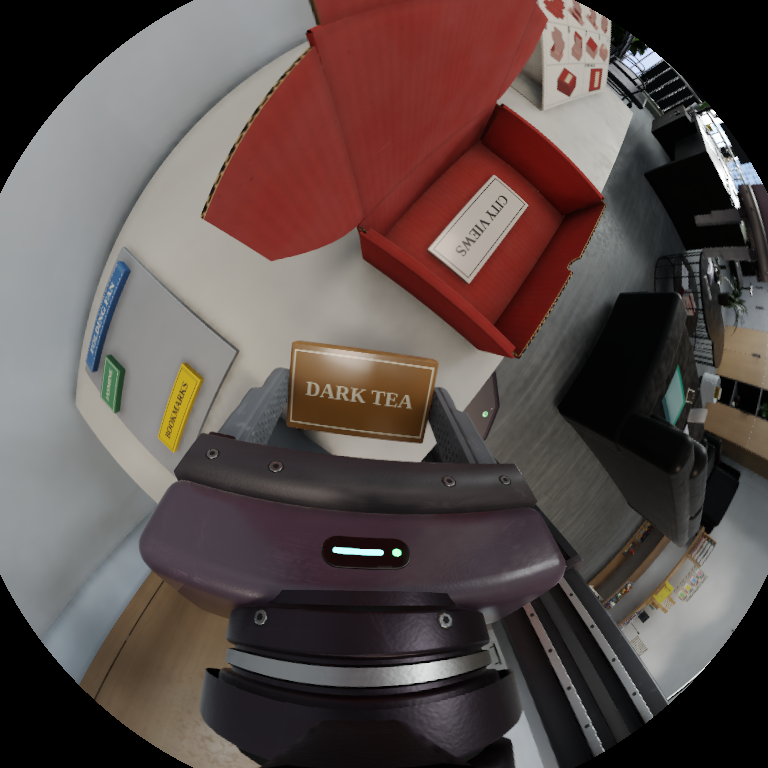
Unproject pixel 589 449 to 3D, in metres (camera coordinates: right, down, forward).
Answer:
(1.322, 0.421, 1.258)

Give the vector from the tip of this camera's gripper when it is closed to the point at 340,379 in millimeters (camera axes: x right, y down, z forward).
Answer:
(-11, -7, -10)

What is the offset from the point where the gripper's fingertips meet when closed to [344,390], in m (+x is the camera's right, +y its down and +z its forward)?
(-0.009, -0.001, -0.009)

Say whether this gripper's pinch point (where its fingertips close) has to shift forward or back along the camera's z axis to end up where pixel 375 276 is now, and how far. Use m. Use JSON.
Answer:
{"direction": "forward", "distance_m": 0.094}

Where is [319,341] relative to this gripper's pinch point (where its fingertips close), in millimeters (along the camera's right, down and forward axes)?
(-54, -50, 106)

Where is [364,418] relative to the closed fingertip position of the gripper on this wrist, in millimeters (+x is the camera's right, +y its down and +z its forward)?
(3, 17, -4)

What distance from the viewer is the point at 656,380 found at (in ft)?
2.108

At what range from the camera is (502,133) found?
0.180m

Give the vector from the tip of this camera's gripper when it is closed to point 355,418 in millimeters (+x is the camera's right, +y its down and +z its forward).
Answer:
(-2, 17, -5)

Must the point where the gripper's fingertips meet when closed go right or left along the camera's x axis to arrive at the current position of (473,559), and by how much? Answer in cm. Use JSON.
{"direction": "right", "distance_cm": 3.6}

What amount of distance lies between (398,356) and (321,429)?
66 millimetres

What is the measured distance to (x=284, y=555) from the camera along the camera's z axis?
4.2 cm

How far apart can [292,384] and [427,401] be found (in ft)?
0.275

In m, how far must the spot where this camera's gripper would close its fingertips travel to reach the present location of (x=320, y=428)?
0.035

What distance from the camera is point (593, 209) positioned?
18.7 cm

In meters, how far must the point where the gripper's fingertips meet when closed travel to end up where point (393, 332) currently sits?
0.126

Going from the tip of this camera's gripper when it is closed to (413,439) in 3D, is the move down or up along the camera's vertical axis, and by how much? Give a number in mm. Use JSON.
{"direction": "down", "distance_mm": 31}

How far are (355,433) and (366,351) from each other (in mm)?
52

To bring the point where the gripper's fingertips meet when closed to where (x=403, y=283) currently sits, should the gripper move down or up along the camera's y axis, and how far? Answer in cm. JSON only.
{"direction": "up", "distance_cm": 10.2}

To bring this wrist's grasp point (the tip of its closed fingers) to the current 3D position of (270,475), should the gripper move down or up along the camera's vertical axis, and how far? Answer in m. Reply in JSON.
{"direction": "down", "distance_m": 0.020}
